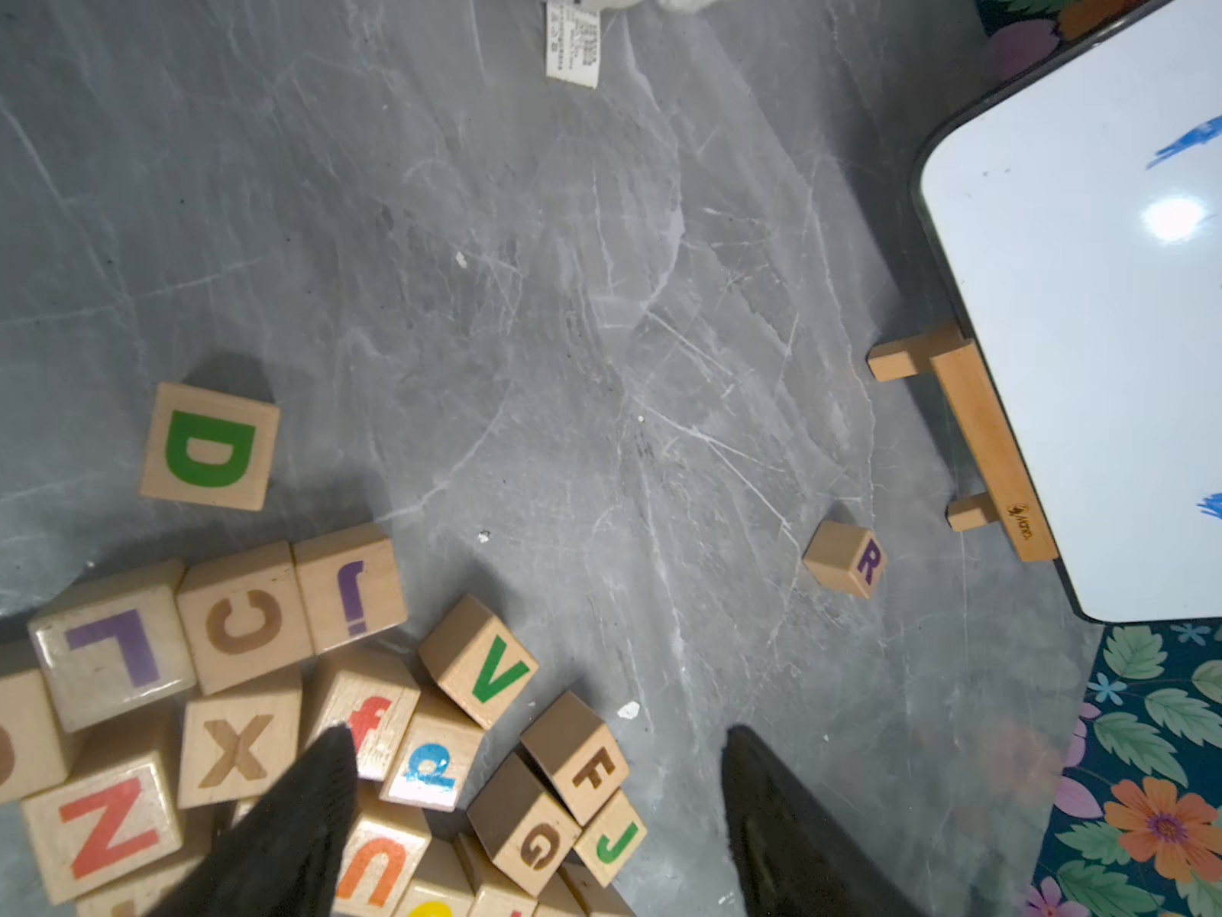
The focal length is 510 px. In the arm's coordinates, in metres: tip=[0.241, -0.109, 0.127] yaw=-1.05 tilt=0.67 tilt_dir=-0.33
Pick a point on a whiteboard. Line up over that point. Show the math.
Whiteboard: pixel (1113, 196)
Where the gripper would land: (415, 612)
Gap right in the picture ≈ 0.301 m
Gap up in the picture ≈ 0.157 m
Picture right, in the arm's axes = (cos(yaw), sin(yaw)) = (cos(-1.05), sin(-1.05)) = (0.498, -0.867)
Picture up, in the arm's axes = (-sin(yaw), cos(yaw)) = (0.867, 0.498)
Move = gap right × picture right + gap up × picture up = 0.301 × (0.498, -0.867) + 0.157 × (0.867, 0.498) = (0.286, -0.183) m
New position = tip + move = (0.241, -0.109) + (0.286, -0.183) = (0.527, -0.292) m
Length of the move = √(0.286² + (-0.183)²) = 0.340 m
Already lined up (within 0.02 m)? 0.340 ≥ 0.02, so no
